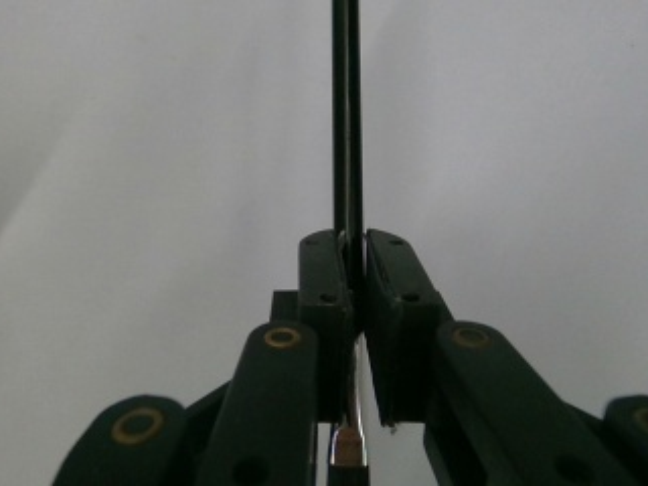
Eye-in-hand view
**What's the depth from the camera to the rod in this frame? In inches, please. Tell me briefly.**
Measured from the camera, the rod is 3.7in away.

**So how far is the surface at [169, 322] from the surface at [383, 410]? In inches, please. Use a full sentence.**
The actual distance between the surface at [169, 322] and the surface at [383, 410] is close to 4.1in.

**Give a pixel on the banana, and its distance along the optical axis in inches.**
There isn't a banana in this view.

